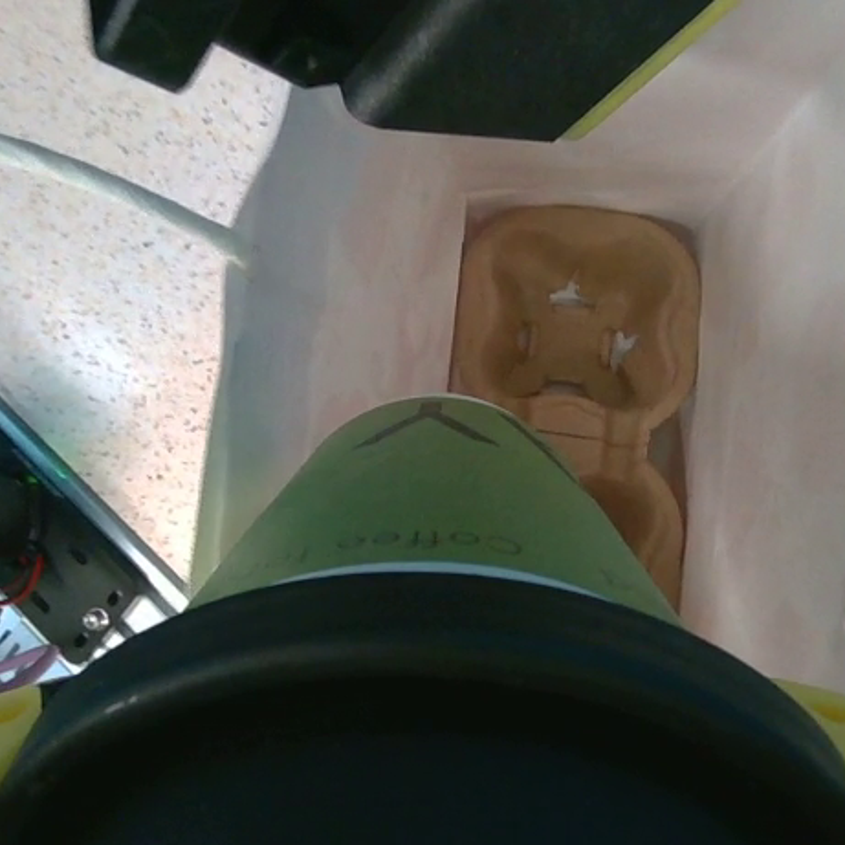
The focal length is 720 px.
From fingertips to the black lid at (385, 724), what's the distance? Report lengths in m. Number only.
0.042
